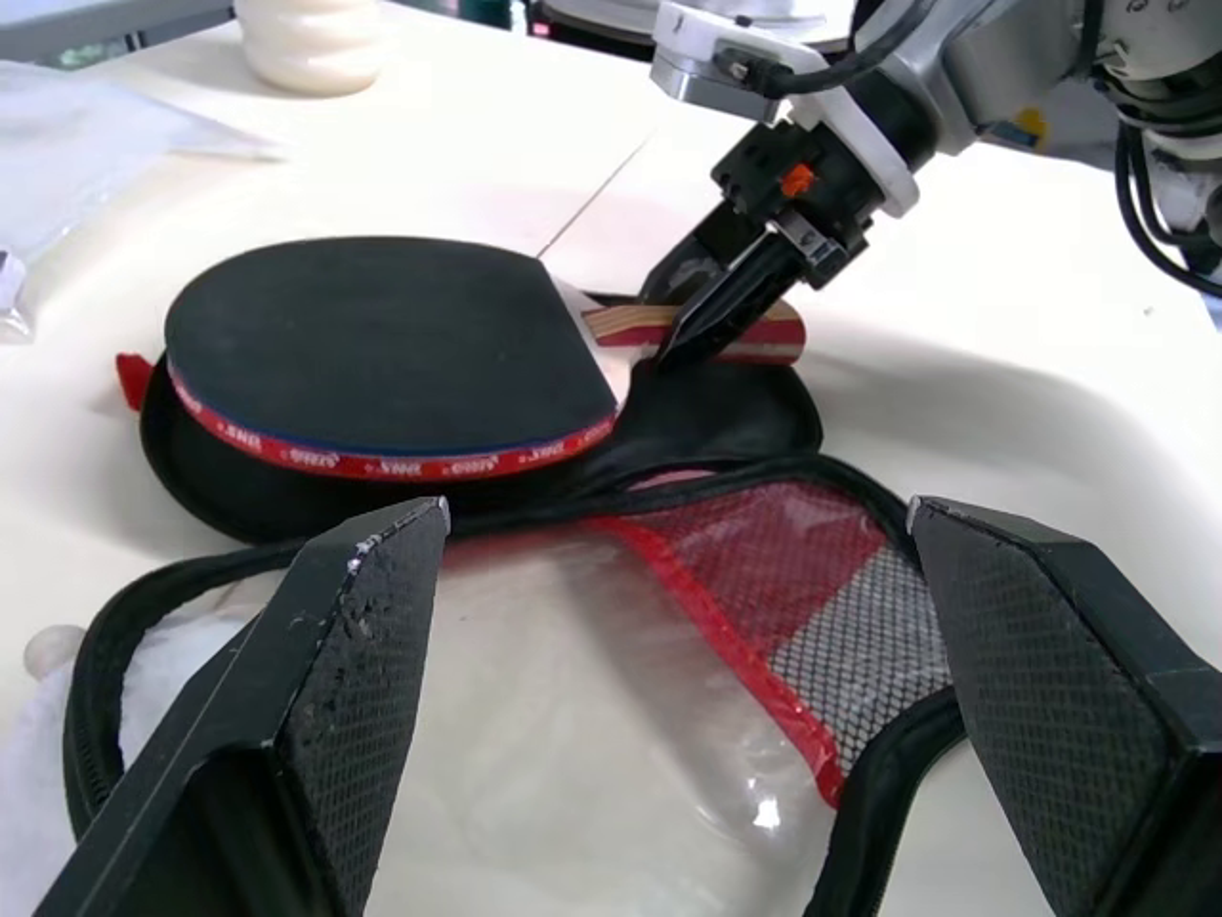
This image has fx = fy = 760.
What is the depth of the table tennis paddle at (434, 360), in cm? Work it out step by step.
Physical span ~ 16.7 cm
Edge pixels: (167, 360), (640, 360)
Apparent span = 640 - 167 = 473 px
Distance from the camera = focal length * physical span / apparent span = 760 * 16.7 / 473 = 26.8 cm
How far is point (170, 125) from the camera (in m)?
0.415
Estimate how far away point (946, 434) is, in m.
0.347
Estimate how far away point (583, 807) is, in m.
0.207
